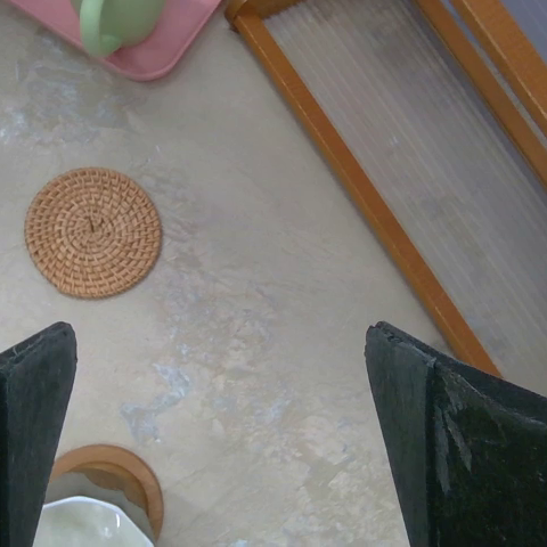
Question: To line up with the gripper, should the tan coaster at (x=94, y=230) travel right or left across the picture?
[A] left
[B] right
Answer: [B]

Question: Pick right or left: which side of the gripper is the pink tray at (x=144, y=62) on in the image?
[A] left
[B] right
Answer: [A]

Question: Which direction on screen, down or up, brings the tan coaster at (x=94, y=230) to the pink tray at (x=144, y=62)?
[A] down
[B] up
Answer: [B]

